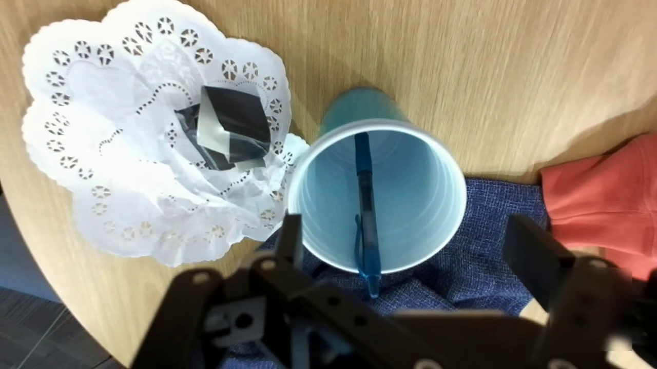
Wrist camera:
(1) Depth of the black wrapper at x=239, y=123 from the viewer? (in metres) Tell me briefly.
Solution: Looks like 0.268 meters.
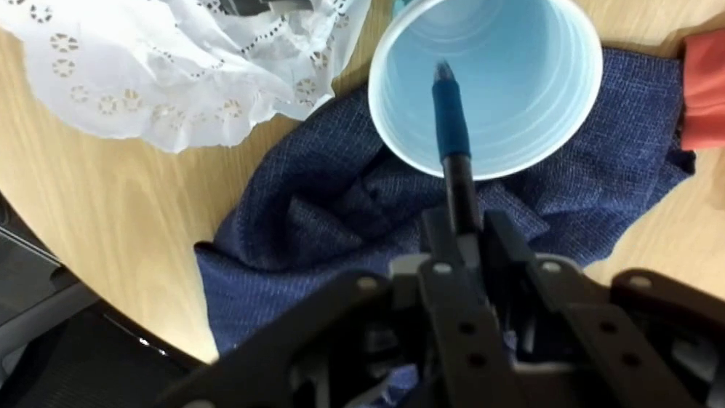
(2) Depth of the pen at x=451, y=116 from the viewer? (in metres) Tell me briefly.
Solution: Looks like 0.190 meters.
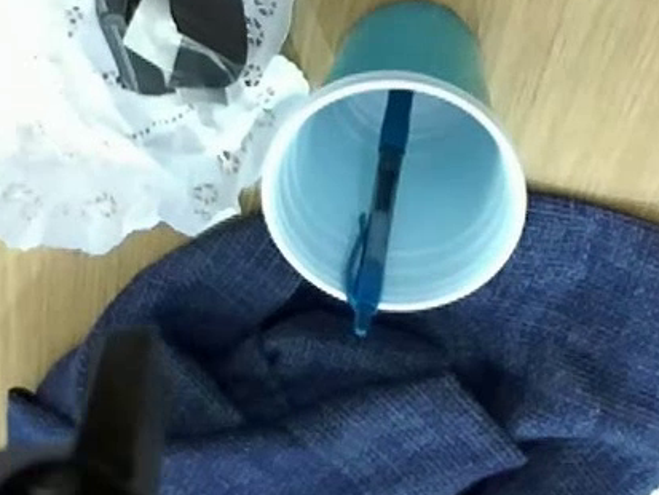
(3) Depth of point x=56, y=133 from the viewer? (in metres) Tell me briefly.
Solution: Looks like 0.537 meters.
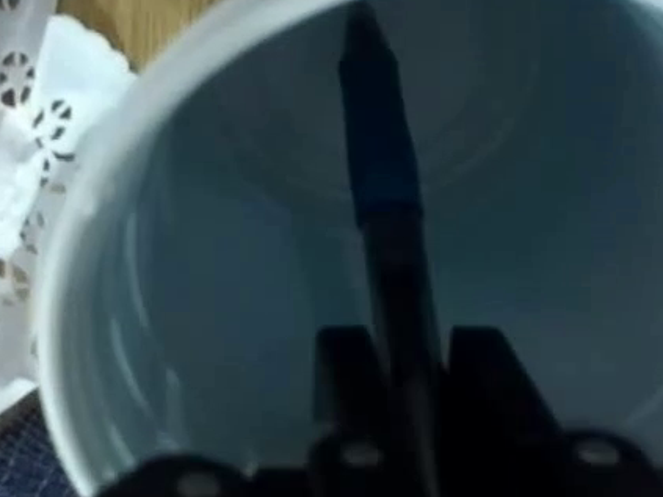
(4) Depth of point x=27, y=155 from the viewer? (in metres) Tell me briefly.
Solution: Looks like 0.230 meters.
